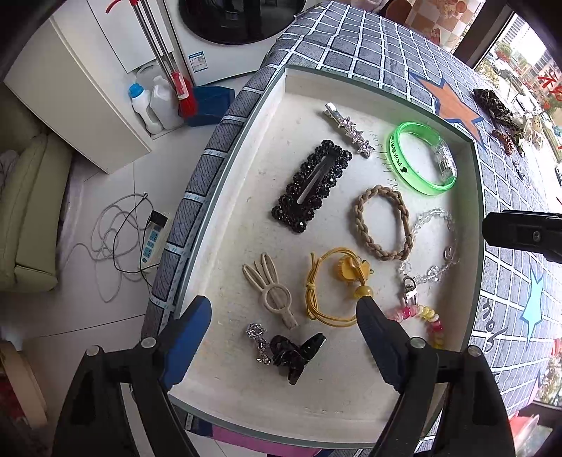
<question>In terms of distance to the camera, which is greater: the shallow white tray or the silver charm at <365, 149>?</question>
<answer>The silver charm sits farther back.</answer>
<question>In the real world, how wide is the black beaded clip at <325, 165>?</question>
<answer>29 millimeters</answer>
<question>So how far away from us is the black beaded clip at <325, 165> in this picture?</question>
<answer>Depth: 160 millimeters.</answer>
